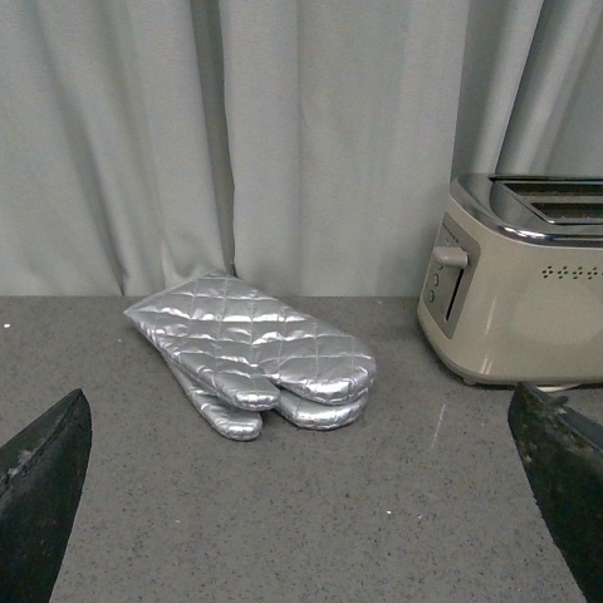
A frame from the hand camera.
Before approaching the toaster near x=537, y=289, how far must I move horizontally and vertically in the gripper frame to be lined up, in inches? right by 10.1, down by 5.8
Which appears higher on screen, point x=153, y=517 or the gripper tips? The gripper tips.
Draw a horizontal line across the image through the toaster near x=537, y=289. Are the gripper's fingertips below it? Yes.
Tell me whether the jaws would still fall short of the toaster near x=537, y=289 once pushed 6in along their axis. Yes.
